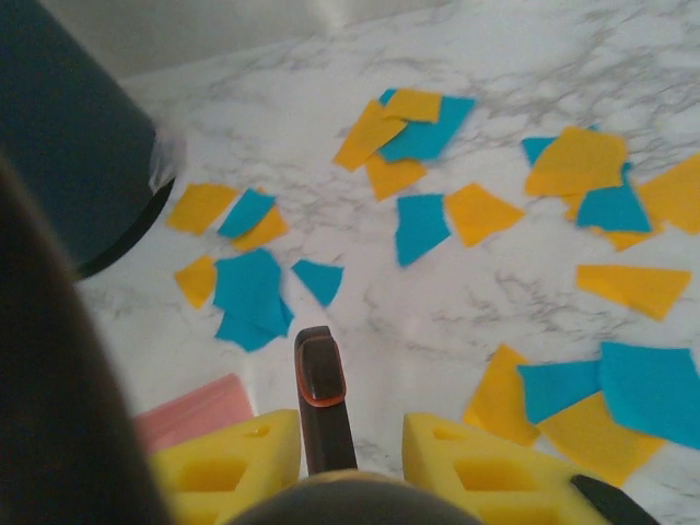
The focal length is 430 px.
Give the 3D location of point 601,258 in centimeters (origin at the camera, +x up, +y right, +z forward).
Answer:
(0.5, 17.8, 30.3)

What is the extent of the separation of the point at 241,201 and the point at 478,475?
39.2 cm

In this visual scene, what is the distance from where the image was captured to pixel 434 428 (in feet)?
0.266

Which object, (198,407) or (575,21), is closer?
(198,407)

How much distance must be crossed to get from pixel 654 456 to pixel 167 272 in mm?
405

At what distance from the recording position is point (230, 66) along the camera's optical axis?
537mm

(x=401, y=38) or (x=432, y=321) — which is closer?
(x=432, y=321)

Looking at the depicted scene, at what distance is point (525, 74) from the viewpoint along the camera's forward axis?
0.394 meters

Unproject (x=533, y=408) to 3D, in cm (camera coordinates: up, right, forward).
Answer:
(-9.1, 11.7, 27.4)

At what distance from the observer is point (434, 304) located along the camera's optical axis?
325 mm

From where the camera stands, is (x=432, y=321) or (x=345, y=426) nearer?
(x=345, y=426)

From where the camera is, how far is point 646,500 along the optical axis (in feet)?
0.783

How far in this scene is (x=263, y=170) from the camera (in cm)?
44.0

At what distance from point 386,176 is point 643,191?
0.655ft

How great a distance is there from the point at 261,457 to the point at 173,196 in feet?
1.457

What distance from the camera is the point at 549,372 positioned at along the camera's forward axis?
0.280m

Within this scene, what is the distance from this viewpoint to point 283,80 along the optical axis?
19.42 inches
